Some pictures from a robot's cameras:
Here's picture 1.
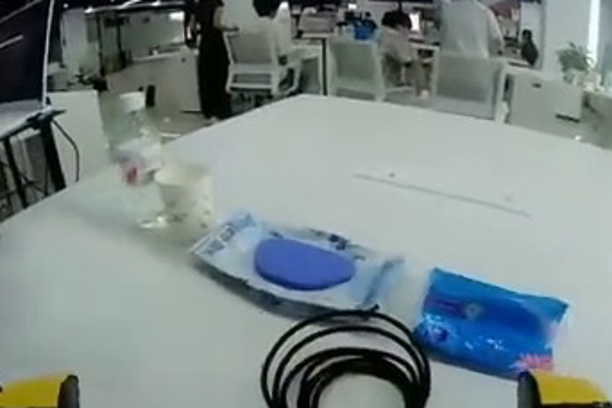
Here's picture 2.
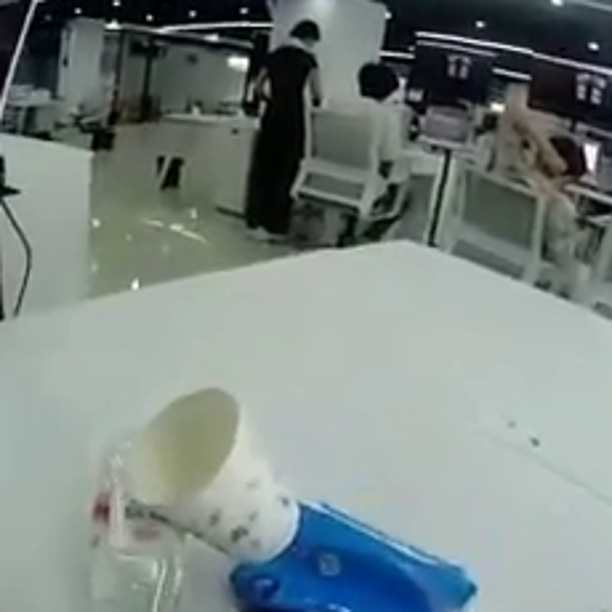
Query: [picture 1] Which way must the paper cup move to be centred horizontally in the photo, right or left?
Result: right
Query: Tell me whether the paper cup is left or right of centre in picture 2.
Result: left
